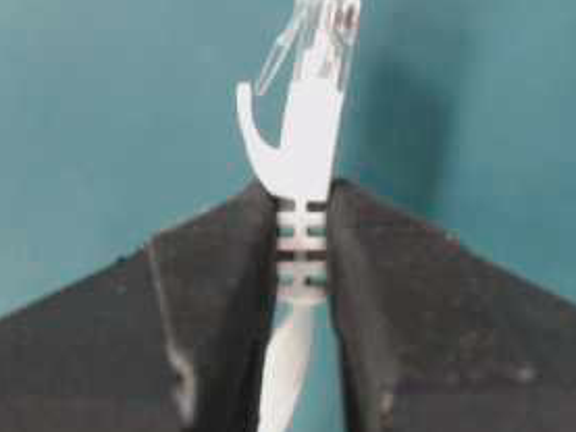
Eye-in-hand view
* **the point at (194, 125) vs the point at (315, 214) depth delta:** 2.9 centimeters
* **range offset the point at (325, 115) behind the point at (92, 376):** 7.1 centimeters
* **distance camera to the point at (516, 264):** 18.4 centimeters
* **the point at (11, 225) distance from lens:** 18.9 centimeters
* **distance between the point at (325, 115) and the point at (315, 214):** 1.2 centimeters
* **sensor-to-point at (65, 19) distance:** 18.9 centimeters
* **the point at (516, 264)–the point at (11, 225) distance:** 7.0 centimeters
